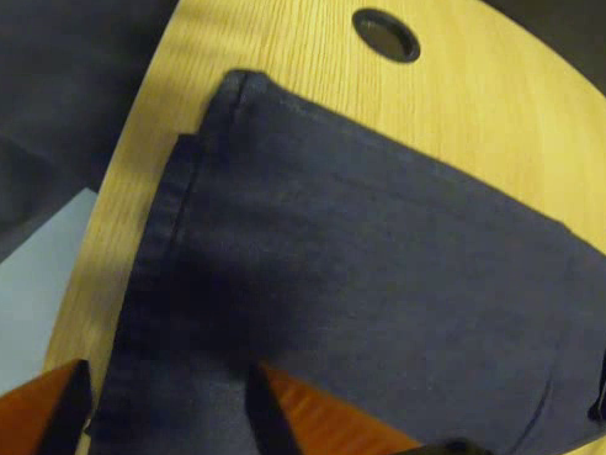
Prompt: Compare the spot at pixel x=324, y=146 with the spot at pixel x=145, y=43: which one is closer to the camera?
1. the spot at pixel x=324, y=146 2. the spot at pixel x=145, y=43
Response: 1. the spot at pixel x=324, y=146

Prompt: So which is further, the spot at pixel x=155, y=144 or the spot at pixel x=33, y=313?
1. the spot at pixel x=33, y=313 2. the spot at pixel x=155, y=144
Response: 1. the spot at pixel x=33, y=313

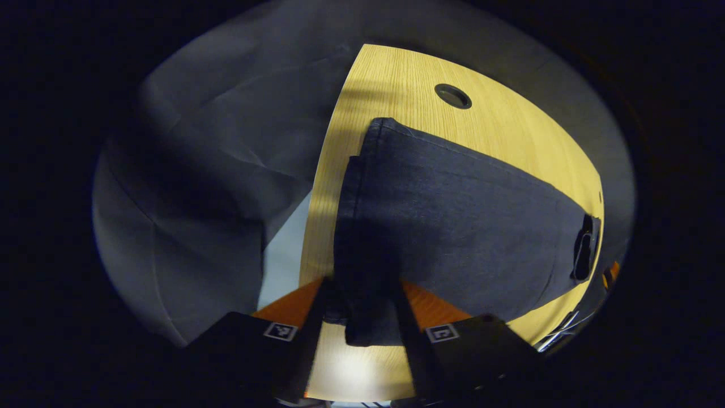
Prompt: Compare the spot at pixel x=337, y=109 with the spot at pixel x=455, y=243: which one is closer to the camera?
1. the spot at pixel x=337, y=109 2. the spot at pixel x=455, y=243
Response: 2. the spot at pixel x=455, y=243

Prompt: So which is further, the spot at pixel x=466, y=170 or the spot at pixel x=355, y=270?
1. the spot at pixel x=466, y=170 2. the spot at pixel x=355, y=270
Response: 1. the spot at pixel x=466, y=170

